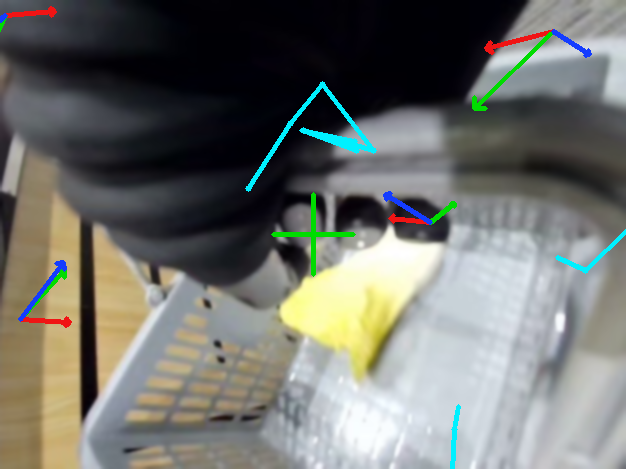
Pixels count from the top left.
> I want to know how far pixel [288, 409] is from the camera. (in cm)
approximately 33.7 centimeters
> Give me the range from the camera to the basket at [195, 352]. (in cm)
approximately 26.5 centimeters
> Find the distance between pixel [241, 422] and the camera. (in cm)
approximately 32.8 centimeters
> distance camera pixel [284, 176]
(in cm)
approximately 6.7 centimeters
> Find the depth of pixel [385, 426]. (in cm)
approximately 28.9 centimeters
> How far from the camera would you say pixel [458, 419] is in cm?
approximately 26.3 centimeters
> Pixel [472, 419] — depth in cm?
approximately 25.8 centimeters
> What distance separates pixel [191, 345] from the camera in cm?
approximately 25.7 centimeters
